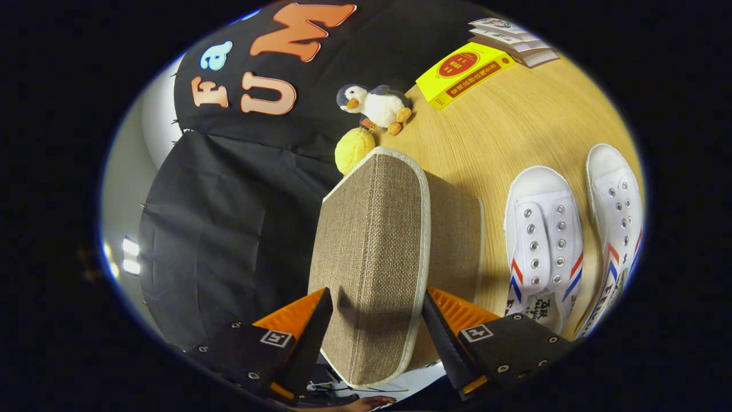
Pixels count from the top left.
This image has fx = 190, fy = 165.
### Point to a plush penguin. Format: JSON
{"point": [375, 105]}

### What depth does the camera see the table located at (514, 126) at, in centimeters? No need to be exact. Format: JSON
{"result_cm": 20}

